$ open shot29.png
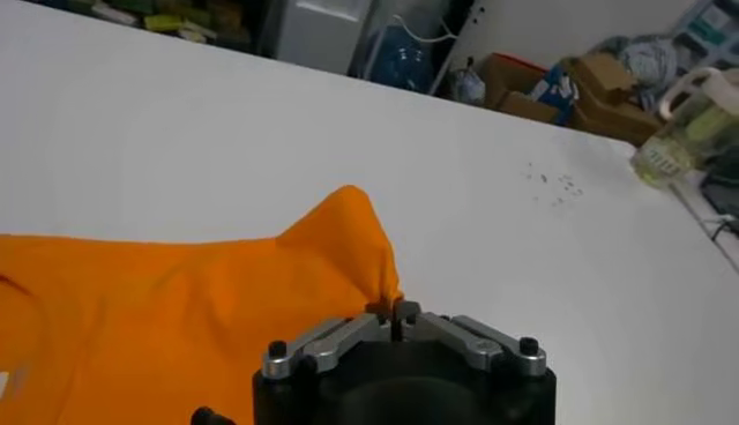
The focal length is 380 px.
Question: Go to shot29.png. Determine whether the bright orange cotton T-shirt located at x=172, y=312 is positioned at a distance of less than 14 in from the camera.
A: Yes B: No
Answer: A

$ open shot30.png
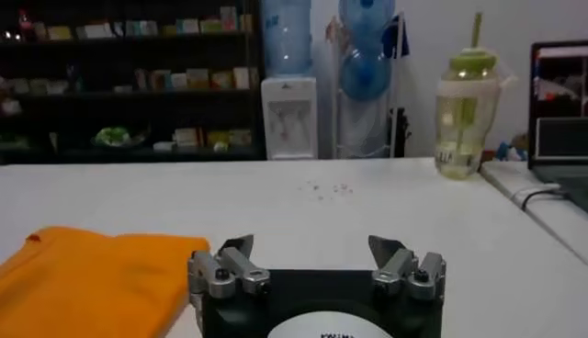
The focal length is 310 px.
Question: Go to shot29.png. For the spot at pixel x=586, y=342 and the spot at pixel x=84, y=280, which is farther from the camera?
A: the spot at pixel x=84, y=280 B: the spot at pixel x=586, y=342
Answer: B

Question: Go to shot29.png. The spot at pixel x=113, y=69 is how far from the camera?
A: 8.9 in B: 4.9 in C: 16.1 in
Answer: C

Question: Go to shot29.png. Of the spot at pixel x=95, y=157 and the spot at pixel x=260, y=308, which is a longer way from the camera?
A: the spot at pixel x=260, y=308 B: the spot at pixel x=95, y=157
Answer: B

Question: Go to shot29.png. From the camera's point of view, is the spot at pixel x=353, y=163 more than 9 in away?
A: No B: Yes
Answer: B

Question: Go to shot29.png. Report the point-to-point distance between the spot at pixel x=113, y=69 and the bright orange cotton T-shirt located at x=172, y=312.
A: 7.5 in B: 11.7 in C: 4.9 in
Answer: B

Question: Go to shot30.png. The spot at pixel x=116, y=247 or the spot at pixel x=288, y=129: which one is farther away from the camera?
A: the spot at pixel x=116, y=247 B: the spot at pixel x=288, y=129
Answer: B

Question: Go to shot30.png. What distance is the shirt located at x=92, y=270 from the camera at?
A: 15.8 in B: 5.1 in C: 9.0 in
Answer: A

